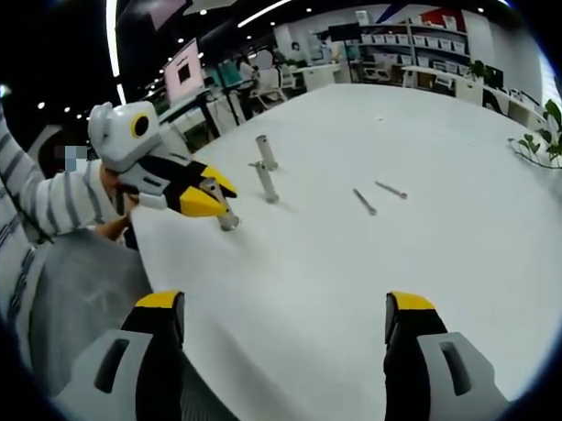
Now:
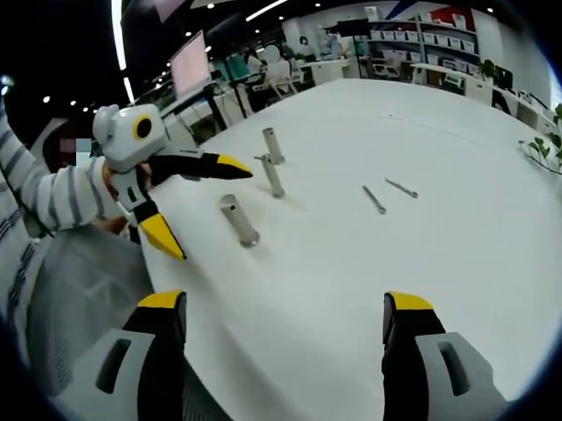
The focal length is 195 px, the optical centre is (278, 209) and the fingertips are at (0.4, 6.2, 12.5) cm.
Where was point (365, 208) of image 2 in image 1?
[357, 210]
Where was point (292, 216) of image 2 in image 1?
[286, 219]
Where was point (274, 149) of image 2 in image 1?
[268, 155]
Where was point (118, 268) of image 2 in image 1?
[116, 274]
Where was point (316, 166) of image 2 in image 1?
[309, 171]
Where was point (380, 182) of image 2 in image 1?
[371, 184]
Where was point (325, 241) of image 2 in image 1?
[318, 243]
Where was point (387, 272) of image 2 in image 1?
[380, 271]
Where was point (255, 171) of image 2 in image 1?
[247, 178]
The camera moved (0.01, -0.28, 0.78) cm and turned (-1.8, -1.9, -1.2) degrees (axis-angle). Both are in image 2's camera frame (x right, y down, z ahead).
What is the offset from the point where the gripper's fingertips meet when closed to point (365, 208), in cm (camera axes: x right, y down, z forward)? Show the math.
In image 1: (357, 210)
Lens distortion: small
Corrected for the turn = (357, 210) rotated by (1.8, 1.9, 1.2) degrees = (365, 206)
Parallax in y = 206 - 208 = -2 px, too small to triangulate
Depth by eye: about 21.1 cm
Right of the camera: about 10.2 cm
Down from the camera: about -0.2 cm
Offset = (right, down, depth) - fingertips = (10.2, -0.2, 21.1) - (0.4, 6.2, 12.5) = (9.8, -6.4, 8.6) cm
Would closing now pinch that exact spot? no
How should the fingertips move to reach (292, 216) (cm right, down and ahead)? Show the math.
In image 1: (286, 219)
Lens distortion: small
Corrected for the turn = (286, 219) rotated by (1.8, 1.9, 1.2) degrees = (292, 213)
Parallax in y = 213 - 216 = -3 px, too small to triangulate
Depth by eye: about 23.6 cm
Right of the camera = (x - centre x) * depth / focal length = (292 - 278) * 23.6 / 195 = 1.7 cm
Down from the camera = (y - centre y) * depth / focal length = (216 - 209) * 23.6 / 195 = 0.8 cm
Offset = (right, down, depth) - fingertips = (1.7, 0.8, 23.6) - (0.4, 6.2, 12.5) = (1.3, -5.4, 11.1) cm
Would closing now pinch that exact spot? no
